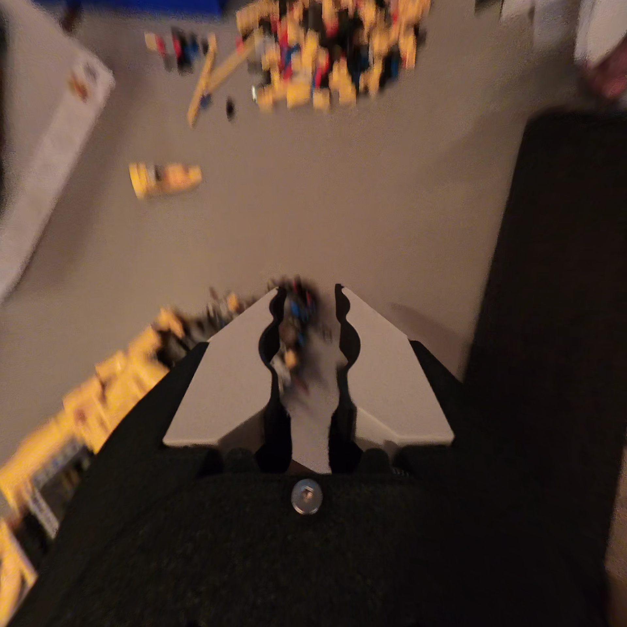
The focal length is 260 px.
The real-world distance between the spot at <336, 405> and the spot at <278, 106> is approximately 28.7 cm.
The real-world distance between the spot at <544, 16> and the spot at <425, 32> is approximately 11.0 cm.
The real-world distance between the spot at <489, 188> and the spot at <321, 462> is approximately 26.6 cm.
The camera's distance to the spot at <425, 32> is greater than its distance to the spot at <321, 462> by 4.4 cm.
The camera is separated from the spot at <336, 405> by 21.1 cm.
